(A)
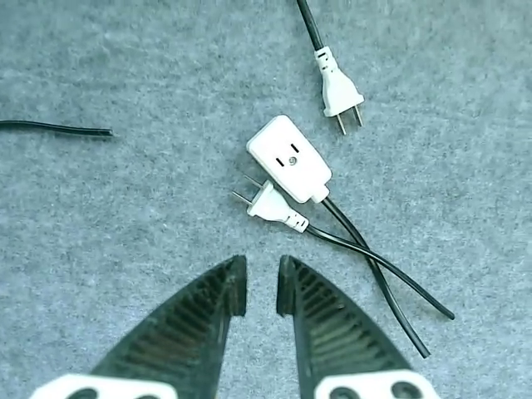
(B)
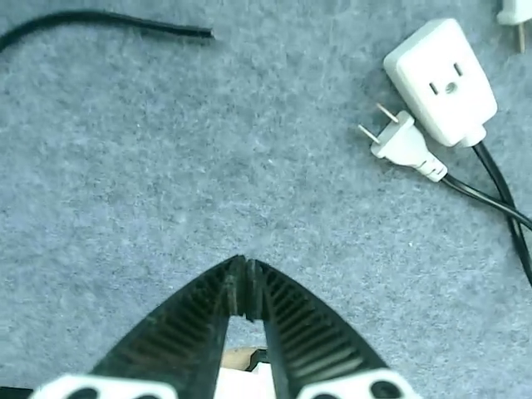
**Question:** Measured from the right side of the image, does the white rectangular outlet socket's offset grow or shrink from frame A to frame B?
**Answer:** Shrink.

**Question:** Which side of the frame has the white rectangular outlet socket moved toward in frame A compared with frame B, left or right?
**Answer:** Left.

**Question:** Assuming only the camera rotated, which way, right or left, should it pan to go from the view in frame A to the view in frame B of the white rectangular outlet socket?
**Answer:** Left.

